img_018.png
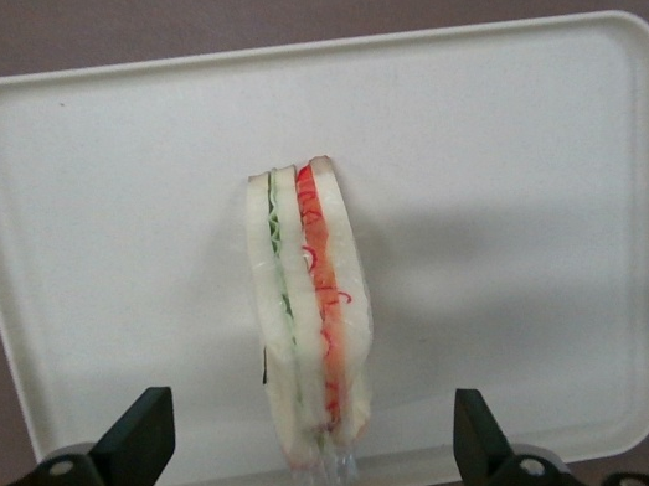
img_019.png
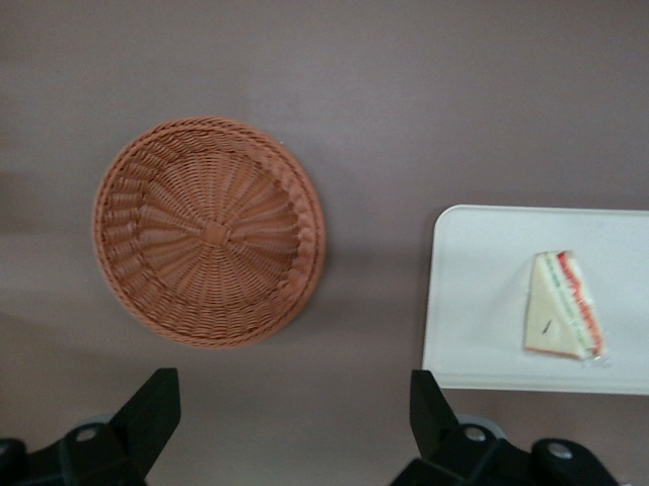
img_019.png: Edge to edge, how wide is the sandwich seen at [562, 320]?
about 9.0cm
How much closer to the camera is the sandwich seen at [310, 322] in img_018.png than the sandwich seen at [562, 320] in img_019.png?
34.6cm
